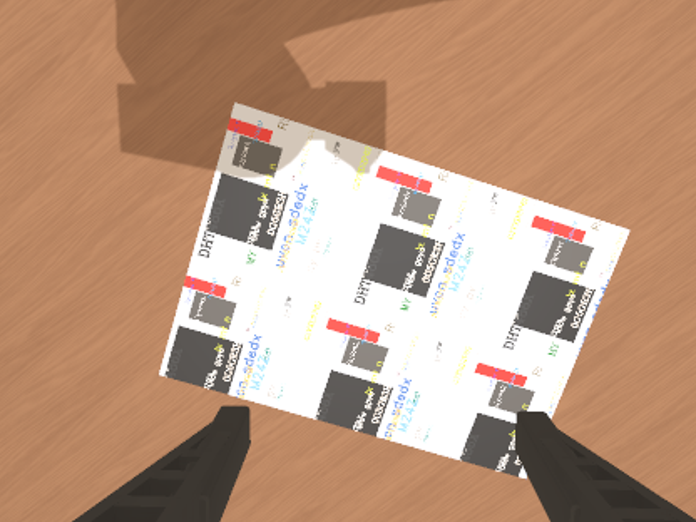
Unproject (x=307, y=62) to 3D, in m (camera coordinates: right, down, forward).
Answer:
(-0.028, -0.135, 0.383)

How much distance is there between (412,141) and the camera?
0.398m

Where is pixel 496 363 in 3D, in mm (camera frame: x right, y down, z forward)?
(112, 77, 440)

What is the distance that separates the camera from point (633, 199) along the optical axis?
412 mm

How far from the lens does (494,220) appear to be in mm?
413

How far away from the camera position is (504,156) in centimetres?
40.2

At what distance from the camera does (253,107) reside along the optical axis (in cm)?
39.0

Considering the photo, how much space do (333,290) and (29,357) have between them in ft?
0.762

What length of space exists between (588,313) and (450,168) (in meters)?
0.152

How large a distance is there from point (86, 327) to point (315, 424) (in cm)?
18.6

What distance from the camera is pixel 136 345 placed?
42.9 centimetres

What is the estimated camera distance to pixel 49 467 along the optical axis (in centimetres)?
45.2

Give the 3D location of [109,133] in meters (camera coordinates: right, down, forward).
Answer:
(-0.165, -0.089, 0.391)

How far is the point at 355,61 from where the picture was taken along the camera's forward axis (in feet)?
1.260

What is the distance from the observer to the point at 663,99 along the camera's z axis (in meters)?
0.396
